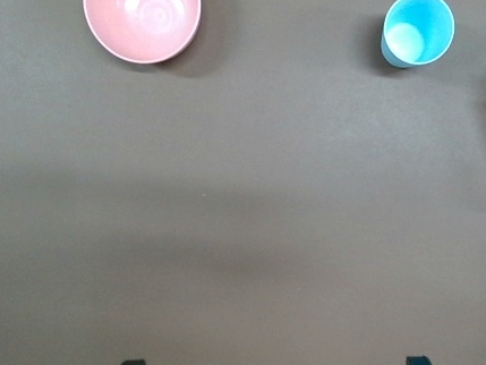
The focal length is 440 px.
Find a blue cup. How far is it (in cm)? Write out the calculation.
Pixel: (419, 26)
Edges: (383, 30), (453, 30)
Apparent size = 453 − 383 = 70 px
Real size ≈ 8.3 cm
Distance from the camera = focal length × real size ÷ apparent size = 440 × 8.3 ÷ 70 = 52.2 cm
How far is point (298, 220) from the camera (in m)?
0.580
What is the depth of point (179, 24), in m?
0.539
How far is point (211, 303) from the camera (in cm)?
59.5
